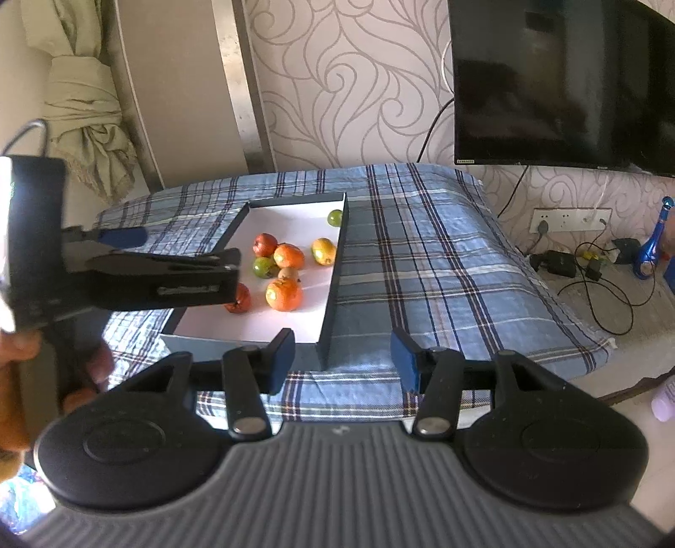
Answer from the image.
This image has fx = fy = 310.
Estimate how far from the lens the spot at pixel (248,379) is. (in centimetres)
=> Approx. 7.4 centimetres.
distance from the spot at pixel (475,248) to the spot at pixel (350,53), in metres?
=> Approx. 0.527 metres.
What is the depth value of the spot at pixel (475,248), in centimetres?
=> Approx. 40.1 centimetres.
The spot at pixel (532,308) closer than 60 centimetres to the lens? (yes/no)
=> Yes.
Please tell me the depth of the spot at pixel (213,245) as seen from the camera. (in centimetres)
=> Approx. 49.2 centimetres.
